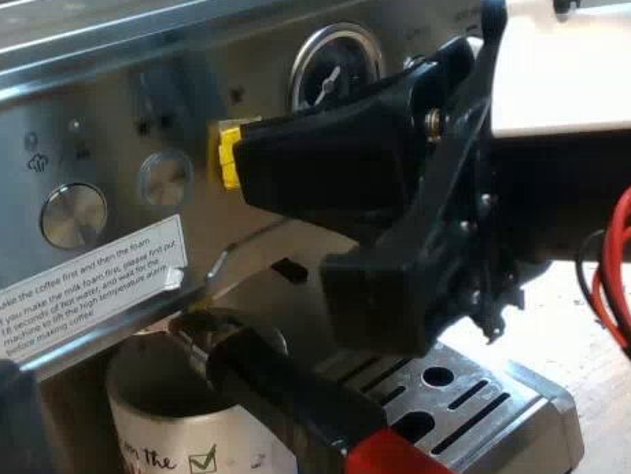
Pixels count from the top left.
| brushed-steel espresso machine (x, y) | (82, 81) |
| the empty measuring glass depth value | Not in view. |
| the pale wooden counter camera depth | 0.600 m. |
